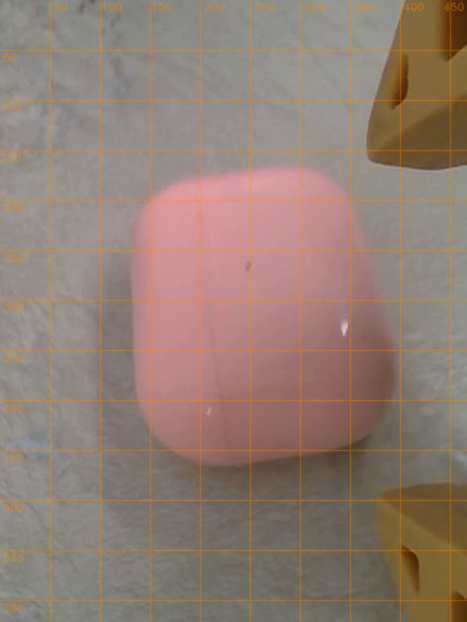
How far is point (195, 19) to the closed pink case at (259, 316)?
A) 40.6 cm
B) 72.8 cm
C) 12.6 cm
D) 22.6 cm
C
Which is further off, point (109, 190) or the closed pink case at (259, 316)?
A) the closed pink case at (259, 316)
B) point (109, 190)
B
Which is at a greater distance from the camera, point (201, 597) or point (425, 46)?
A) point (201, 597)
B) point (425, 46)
A
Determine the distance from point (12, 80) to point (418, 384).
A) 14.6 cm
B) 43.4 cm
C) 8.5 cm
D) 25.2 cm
A
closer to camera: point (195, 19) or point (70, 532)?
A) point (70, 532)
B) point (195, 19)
A
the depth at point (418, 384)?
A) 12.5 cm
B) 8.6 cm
A
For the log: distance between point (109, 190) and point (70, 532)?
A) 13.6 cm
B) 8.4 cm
B
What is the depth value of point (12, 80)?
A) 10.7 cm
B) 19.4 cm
B
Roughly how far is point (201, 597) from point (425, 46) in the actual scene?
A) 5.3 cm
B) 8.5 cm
B
